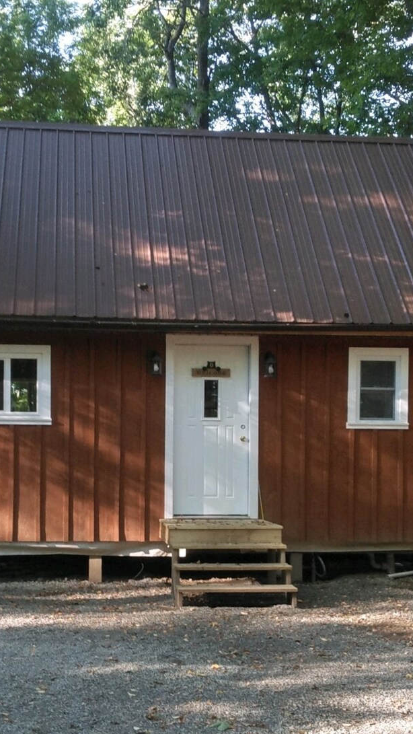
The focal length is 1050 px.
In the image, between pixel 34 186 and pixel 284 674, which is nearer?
pixel 284 674

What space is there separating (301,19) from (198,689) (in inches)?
691

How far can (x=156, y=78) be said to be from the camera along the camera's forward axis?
32113 mm

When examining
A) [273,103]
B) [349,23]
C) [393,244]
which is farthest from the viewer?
[273,103]

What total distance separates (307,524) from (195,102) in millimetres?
19004

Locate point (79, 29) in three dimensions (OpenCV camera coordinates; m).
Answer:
(-3.74, -9.87, 31.52)

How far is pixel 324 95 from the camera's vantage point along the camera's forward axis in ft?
98.3

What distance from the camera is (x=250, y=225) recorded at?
500 inches

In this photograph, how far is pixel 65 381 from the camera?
37.2 ft

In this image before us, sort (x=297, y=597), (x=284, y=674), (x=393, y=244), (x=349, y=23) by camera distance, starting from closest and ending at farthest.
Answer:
(x=284, y=674)
(x=297, y=597)
(x=393, y=244)
(x=349, y=23)

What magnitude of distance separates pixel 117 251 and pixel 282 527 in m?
3.65

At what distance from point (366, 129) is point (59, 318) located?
17115 mm

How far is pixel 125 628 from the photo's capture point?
853cm

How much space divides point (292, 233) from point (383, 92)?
43.0 ft

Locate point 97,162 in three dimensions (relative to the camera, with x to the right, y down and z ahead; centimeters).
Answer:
(-137, -257, 1342)

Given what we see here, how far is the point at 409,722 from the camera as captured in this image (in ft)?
18.9

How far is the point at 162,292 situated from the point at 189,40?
21916mm

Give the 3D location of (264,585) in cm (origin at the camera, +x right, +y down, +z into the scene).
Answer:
(57, 213, 1010)

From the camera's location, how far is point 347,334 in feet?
37.7

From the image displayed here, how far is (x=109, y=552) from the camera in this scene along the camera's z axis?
36.8 ft

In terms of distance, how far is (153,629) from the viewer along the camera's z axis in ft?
28.1

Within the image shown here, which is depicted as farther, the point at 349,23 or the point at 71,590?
the point at 349,23

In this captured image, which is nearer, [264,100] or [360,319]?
[360,319]
